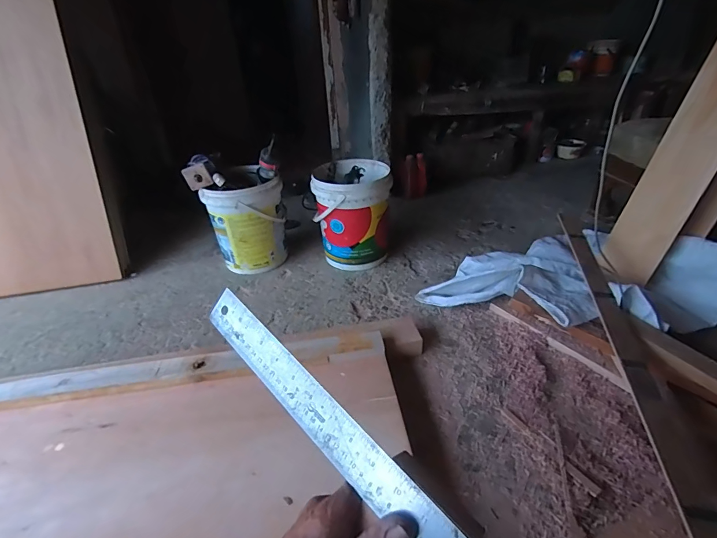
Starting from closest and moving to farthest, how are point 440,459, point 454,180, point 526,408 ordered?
point 440,459, point 526,408, point 454,180

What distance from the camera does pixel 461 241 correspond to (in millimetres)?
1788

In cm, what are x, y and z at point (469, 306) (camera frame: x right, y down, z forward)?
(37.7, 12.8, 135.7)

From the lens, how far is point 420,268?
1617 millimetres

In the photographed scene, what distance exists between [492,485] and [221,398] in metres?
0.668

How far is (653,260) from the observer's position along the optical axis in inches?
51.80

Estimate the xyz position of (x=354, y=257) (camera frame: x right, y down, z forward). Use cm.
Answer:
(-1.5, -4.6, 156.0)

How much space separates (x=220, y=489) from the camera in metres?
0.839

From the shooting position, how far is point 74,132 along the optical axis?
1.558m

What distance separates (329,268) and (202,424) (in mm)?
831

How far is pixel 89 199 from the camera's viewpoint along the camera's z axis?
1588 millimetres

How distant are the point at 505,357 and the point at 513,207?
108.6cm

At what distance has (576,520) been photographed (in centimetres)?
77.1

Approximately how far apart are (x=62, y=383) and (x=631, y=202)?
184.6 cm

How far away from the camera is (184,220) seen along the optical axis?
6.668ft

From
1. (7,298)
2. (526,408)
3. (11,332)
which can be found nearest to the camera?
(526,408)

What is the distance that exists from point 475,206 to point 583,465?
1390 mm

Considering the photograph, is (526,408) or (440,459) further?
(526,408)

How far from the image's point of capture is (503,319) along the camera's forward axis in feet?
4.218

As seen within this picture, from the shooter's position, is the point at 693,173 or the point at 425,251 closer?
the point at 693,173

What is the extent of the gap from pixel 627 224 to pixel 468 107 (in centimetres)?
114.5

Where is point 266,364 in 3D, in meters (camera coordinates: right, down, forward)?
(-0.087, 0.090, 0.377)

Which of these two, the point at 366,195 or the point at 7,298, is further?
the point at 7,298
